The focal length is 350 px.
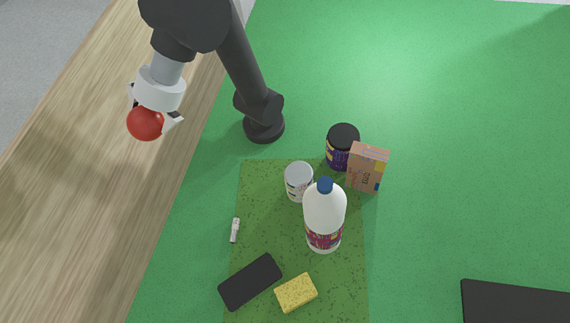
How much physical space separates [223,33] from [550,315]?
0.885m

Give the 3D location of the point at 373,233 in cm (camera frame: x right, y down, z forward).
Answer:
(22.5, 18.4, 88.7)

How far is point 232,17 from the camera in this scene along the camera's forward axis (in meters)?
0.668

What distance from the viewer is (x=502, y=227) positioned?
34.14 inches

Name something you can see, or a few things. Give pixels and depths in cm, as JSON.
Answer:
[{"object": "battery", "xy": [234, 230], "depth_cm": 90.3}, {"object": "can", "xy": [298, 180], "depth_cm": 85.6}, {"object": "box", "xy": [365, 167], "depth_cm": 83.0}, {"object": "jar", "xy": [340, 145], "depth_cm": 87.8}]

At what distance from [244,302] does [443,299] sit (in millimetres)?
460

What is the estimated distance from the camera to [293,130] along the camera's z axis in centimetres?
106.7

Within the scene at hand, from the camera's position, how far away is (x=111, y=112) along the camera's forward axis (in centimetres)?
93.7

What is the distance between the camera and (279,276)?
844mm

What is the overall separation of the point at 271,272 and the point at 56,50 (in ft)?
7.650

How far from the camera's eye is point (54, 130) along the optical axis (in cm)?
76.6

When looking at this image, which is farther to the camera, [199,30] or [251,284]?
[251,284]

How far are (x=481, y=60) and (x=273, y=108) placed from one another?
0.723m

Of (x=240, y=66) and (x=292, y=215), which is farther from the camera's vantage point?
(x=292, y=215)

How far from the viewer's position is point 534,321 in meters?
0.749

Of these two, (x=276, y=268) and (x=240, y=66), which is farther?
(x=276, y=268)

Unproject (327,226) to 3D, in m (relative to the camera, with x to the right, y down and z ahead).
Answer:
(0.083, 0.129, 0.692)

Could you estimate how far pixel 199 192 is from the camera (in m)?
0.990
